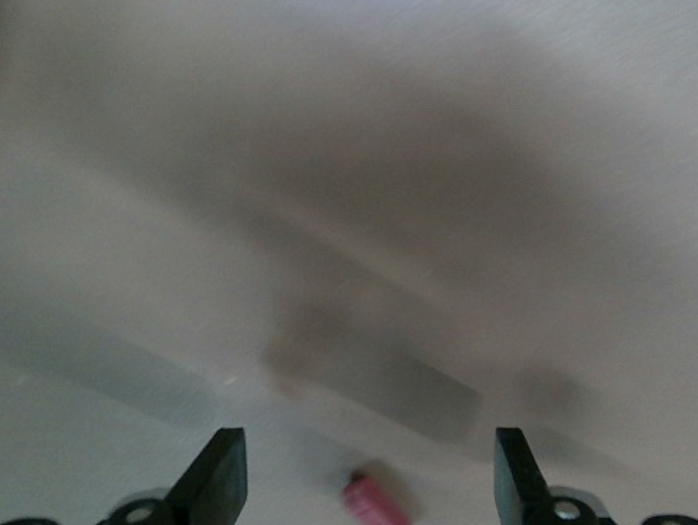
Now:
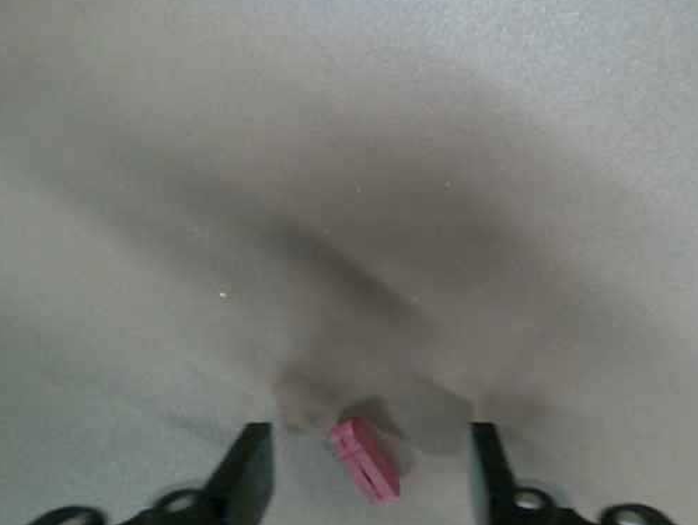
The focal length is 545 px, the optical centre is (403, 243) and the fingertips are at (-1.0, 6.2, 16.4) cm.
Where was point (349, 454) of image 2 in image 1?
[361, 511]
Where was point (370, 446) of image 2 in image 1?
[381, 501]
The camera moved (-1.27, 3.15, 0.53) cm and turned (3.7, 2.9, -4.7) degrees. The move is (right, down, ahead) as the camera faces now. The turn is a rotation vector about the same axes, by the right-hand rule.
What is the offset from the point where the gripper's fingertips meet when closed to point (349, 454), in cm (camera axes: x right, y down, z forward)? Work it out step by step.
Match in image 1: (361, 511)
Lens distortion: small
With the camera's turn undone = (361, 511) rotated by (-3.7, -2.9, 4.7) degrees = (307, 552)
Shift in y = 552 - 454 = 98 px
Pixels from centre = 552 - 243 = 309 px
Depth = (focal length × move down - pixels from centre × move ahead) / shift = (545 × 3.15 - 309 × 0.53) / 98 = (1716.75 - 163.77) / 98 = 1552.98 / 98 = 15.8 cm
Right of the camera = (x - centre x) × depth / focal length = (349 - 403) × 15.8 / 545 = -1.6 cm
Down from the camera = (y - centre y) × depth / focal length = (454 - 243) × 15.8 / 545 = 6.1 cm
Offset = (right, down, depth) - fingertips = (-1.6, 6.1, 15.8) - (-1.0, 6.2, 16.4) = (-0.6, -0.1, -0.6) cm
Would the fingertips close on that exact spot? yes
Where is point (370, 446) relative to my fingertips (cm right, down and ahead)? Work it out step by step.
Match in image 1: (381, 501)
Lens distortion: small
With the camera's turn undone = (381, 501) rotated by (-3.7, -2.9, 4.7) degrees = (329, 543)
Shift in y = 543 - 446 = 97 px
Pixels from centre = 543 - 243 = 300 px
Depth = (focal length × move down - pixels from centre × move ahead) / shift = (545 × 3.15 - 300 × 0.53) / 97 = (1716.75 - 159) / 97 = 1557.75 / 97 = 16.1 cm
Right of the camera = (x - centre x) × depth / focal length = (370 - 403) × 16.1 / 545 = -1.0 cm
Down from the camera = (y - centre y) × depth / focal length = (446 - 243) × 16.1 / 545 = 6.0 cm
Offset = (right, down, depth) - fingertips = (-1.0, 6.0, 16.1) - (-1.0, 6.2, 16.4) = (0.0, -0.2, -0.3) cm
Would the fingertips close on that exact spot? yes
